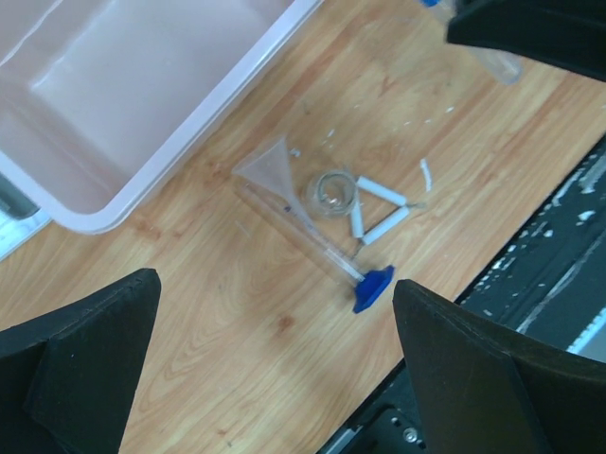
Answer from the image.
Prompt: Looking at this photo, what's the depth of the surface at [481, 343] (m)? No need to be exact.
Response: 0.09m

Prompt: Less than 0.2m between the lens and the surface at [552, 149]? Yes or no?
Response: no

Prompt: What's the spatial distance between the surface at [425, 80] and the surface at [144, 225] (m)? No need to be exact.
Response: 0.32m

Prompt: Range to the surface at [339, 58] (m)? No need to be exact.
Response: 0.42m

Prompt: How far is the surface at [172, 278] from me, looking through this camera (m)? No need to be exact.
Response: 0.40m

